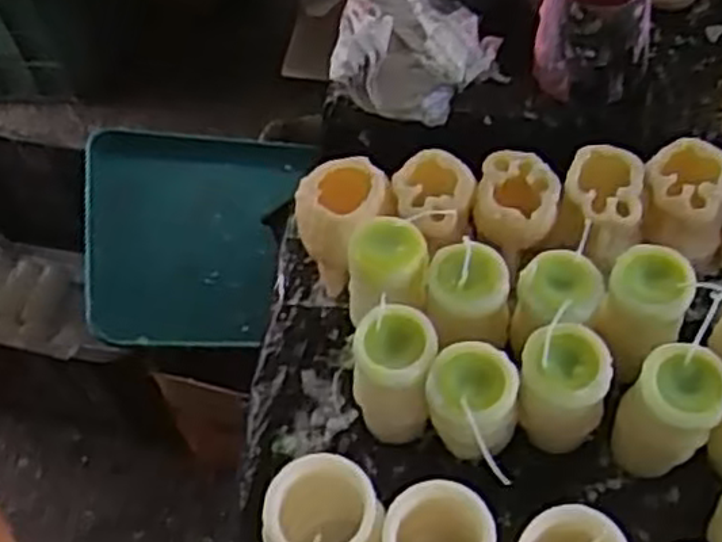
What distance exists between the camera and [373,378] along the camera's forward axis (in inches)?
21.94

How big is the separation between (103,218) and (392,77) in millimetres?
589

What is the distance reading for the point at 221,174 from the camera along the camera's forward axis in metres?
1.380

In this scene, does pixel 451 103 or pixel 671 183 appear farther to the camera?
pixel 451 103

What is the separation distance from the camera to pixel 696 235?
0.654 m

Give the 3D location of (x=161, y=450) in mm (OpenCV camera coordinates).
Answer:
(-313, 282, 1468)

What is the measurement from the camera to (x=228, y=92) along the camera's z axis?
1.965 metres

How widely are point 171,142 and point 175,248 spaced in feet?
0.646

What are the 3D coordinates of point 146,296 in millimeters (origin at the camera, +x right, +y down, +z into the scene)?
(-284, 33, 1235)

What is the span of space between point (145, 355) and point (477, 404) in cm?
73.4

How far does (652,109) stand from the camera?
0.807 meters

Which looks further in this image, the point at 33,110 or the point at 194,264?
the point at 33,110

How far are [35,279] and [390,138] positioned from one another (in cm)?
96.8

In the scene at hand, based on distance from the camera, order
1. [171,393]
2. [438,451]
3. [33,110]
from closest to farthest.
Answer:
[438,451] → [171,393] → [33,110]

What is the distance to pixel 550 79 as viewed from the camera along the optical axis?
791 millimetres

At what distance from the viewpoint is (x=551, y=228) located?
26.16 inches

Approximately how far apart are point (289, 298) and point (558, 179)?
22.3 centimetres

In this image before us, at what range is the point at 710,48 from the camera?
83.8cm

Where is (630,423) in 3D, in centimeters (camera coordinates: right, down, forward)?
(17.0, 9.6, 57.6)

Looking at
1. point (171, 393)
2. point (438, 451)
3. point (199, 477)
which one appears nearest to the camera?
point (438, 451)

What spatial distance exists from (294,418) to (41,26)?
1408 millimetres

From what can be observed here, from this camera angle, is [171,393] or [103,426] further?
[103,426]

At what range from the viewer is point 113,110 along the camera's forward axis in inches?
76.98
